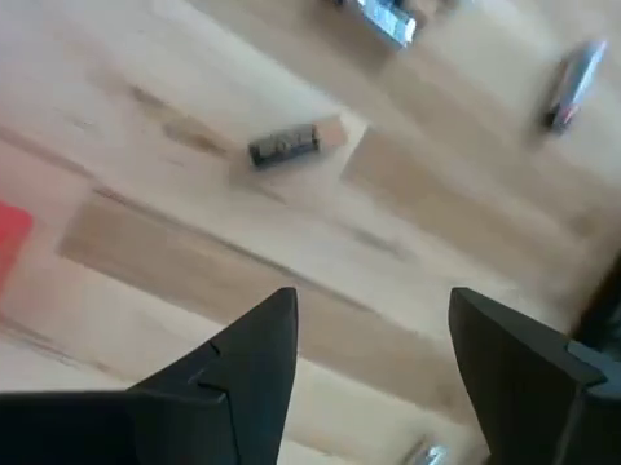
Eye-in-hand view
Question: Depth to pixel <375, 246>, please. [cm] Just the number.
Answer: 24.0

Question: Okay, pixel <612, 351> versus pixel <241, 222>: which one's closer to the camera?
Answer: pixel <241, 222>

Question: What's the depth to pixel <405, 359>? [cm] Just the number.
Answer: 26.2

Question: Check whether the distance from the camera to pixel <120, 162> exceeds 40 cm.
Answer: No

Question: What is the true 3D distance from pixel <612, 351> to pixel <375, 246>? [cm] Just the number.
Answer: 18.2

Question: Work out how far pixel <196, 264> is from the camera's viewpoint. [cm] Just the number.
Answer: 22.4

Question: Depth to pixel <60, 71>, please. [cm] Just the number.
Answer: 19.2

